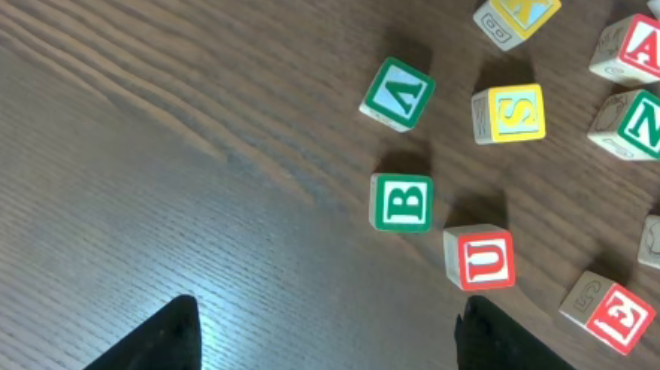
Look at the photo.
From the viewpoint of this photo, the yellow block at column 526, row 3 is 264 millimeters away.
To line up on the yellow block at column 526, row 3, the camera view shows the gripper should go up.
Laterally, the red-lettered cube at column 480, row 251 lies away from the gripper tips by 84 millimeters right.
The forward distance from the fingertips along the tool axis to the red-lettered cube at column 480, row 251 is 140 millimeters.
